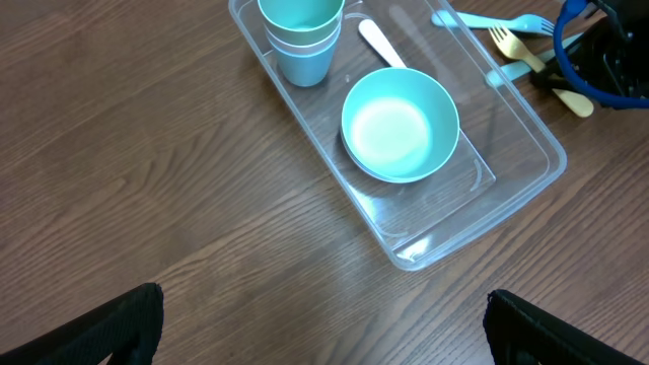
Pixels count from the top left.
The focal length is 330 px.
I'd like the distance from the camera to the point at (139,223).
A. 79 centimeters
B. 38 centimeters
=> B
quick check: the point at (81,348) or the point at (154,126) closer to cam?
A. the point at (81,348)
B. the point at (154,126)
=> A
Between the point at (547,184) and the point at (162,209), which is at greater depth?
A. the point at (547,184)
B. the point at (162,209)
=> B
